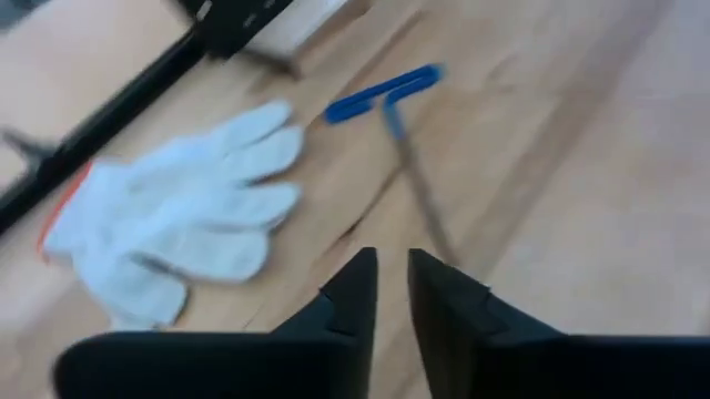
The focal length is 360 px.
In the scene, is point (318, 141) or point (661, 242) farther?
point (318, 141)

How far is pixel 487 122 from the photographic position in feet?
0.64

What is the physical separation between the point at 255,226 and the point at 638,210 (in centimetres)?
17.9

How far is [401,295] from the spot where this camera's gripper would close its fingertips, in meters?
0.06

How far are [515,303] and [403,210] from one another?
6.8cm

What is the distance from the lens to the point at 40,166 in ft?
0.98

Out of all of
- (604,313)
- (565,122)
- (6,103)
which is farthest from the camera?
(6,103)

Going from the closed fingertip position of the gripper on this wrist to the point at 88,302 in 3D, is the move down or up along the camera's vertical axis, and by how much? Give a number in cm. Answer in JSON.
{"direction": "down", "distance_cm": 4.3}

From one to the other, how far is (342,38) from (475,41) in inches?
4.25

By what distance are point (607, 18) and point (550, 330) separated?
0.22 meters

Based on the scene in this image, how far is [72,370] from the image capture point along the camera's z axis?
36 mm

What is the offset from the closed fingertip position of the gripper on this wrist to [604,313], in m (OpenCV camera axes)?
(0.080, 0.021, 0.021)

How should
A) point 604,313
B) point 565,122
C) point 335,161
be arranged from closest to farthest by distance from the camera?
point 604,313, point 565,122, point 335,161

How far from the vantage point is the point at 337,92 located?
0.25 meters

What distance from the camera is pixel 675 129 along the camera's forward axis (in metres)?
0.16

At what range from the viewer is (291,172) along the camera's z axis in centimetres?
22.5

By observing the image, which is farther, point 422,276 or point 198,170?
point 198,170

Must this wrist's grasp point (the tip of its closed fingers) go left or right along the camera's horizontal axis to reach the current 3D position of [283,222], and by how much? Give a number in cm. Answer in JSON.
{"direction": "left", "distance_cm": 5.3}

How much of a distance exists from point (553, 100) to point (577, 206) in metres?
0.07

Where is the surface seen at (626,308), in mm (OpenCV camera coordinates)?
(98, 38, 129)

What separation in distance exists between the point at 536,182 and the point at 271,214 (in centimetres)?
13.5

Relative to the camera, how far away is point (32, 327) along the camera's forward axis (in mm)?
231

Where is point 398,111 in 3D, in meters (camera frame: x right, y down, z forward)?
(0.025, -0.058, 0.222)

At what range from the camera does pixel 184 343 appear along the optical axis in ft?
0.12

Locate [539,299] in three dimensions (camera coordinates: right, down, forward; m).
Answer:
(0.071, 0.038, 0.141)

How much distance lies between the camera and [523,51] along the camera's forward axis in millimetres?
213

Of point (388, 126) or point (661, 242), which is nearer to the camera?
point (661, 242)
